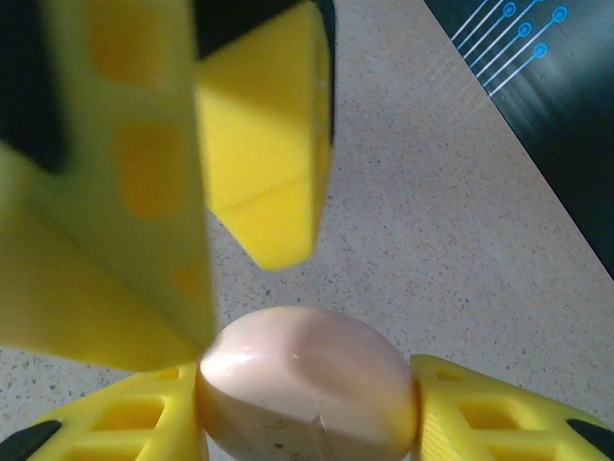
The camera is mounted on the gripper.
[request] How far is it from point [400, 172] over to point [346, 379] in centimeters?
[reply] 38.8 centimetres
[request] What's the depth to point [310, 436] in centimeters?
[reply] 7.3 centimetres
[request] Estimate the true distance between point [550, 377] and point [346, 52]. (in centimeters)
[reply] 43.1 centimetres
